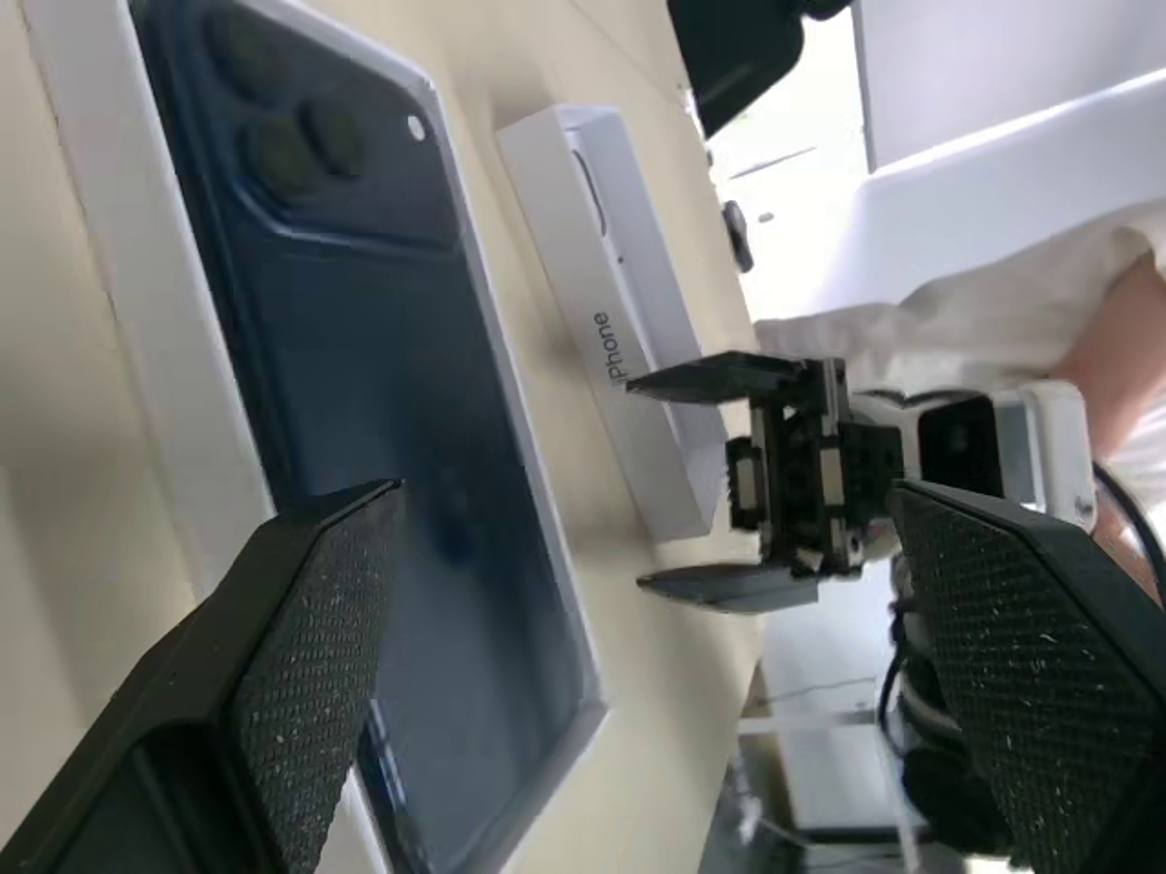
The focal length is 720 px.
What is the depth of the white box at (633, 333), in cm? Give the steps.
Actual size ≈ 19.8 cm
Endpoints: (553, 108), (705, 532)
Apparent size = √((705 − 553)² + (532 − 108)²) = 450 px
Distance from the camera = focal length × actual size / apparent size = 720 × 19.8 / 450 = 31.7 cm
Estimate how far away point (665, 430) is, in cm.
32.4
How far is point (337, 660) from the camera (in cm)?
7.8
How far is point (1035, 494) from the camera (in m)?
0.20
